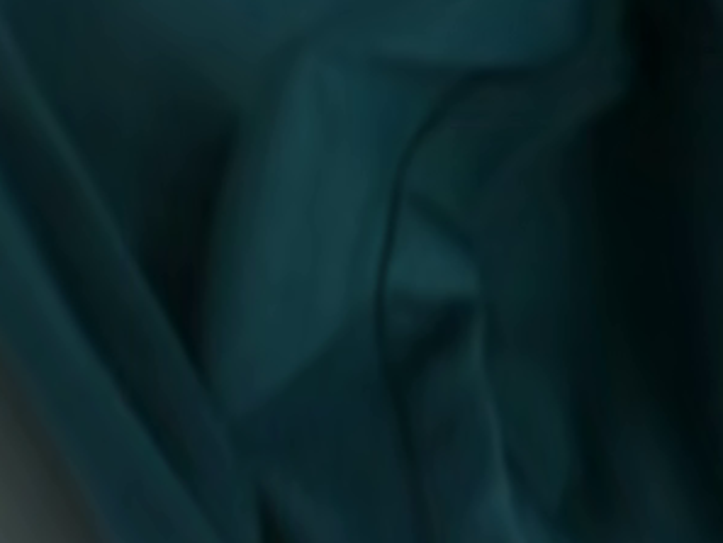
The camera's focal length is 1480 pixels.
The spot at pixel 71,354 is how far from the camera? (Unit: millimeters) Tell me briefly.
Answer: Depth: 229 millimetres.
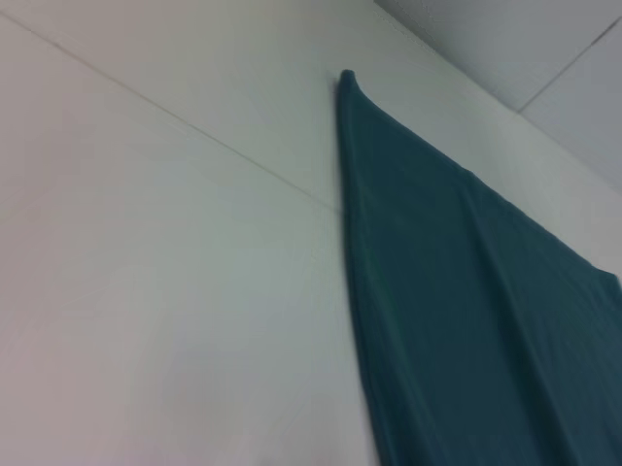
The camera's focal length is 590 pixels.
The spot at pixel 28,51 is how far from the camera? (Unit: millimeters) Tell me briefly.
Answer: Depth: 305 millimetres.
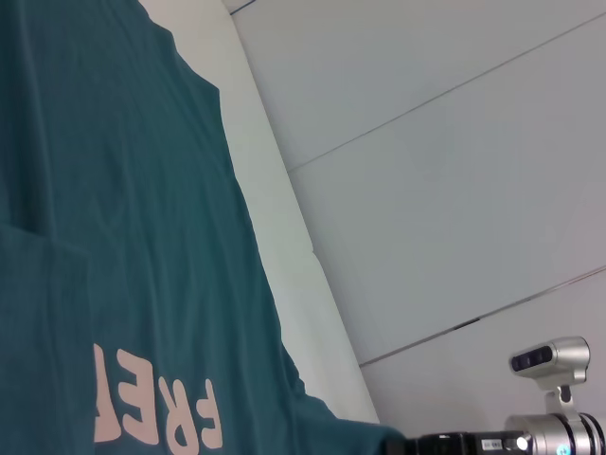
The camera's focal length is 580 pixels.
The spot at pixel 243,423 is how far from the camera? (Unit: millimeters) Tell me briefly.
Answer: Depth: 424 millimetres.
